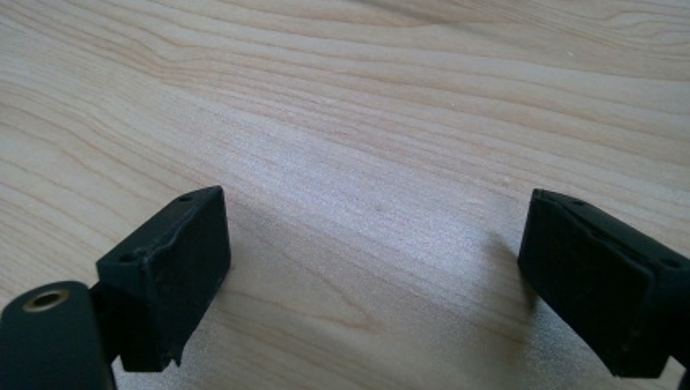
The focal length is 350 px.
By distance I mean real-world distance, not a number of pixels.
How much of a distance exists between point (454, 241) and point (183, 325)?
0.242 feet

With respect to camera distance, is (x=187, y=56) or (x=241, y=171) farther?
(x=187, y=56)

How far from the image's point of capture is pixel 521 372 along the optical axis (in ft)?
0.289

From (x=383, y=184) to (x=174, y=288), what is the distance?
67mm

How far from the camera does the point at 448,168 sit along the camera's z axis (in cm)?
11.4

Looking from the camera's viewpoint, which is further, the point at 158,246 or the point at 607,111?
the point at 607,111

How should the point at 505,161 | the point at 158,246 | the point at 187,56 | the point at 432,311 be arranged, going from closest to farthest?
the point at 158,246 < the point at 432,311 < the point at 505,161 < the point at 187,56

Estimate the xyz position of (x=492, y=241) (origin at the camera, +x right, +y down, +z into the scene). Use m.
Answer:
(0.044, 0.013, 0.103)

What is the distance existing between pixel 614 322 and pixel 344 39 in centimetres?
12.5

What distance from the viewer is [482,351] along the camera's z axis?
0.296 feet

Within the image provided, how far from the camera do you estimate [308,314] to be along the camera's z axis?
0.308ft

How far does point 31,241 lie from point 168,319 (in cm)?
7.0

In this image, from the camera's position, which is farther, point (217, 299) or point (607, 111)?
point (607, 111)

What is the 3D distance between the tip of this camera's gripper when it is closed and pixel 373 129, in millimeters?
32

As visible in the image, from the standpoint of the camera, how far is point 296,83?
13.0 cm

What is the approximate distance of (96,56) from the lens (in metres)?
0.136

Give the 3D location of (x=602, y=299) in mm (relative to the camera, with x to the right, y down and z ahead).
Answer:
(47, 19, 64)

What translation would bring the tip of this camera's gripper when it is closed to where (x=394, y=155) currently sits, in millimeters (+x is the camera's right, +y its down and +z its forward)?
(8, -22, 4)

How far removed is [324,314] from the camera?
3.70 inches

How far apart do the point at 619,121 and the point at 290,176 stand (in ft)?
0.380

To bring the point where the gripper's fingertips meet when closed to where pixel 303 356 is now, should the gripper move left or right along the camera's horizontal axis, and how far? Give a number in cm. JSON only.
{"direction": "left", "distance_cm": 1.9}

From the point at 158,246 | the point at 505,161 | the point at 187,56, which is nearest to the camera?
the point at 158,246

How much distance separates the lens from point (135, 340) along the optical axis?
6.2 cm

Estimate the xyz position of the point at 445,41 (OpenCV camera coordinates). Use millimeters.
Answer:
(40, -62, 140)

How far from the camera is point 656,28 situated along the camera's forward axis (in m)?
0.144

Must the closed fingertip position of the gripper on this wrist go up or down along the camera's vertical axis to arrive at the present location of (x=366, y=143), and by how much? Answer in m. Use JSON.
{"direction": "up", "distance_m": 0.026}
